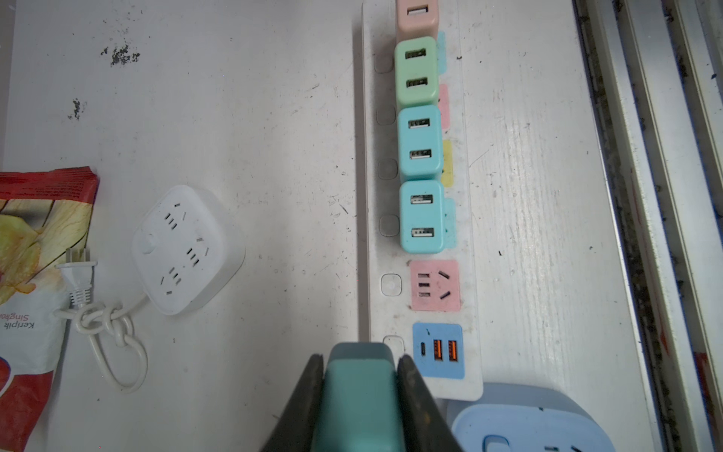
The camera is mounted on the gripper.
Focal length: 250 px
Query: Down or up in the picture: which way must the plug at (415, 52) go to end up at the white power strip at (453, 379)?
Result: Down.
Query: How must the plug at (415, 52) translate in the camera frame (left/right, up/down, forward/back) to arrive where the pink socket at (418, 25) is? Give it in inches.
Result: 0.0 inches to the right, 0.5 inches up, 0.1 inches back.
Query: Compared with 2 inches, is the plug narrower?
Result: Yep.
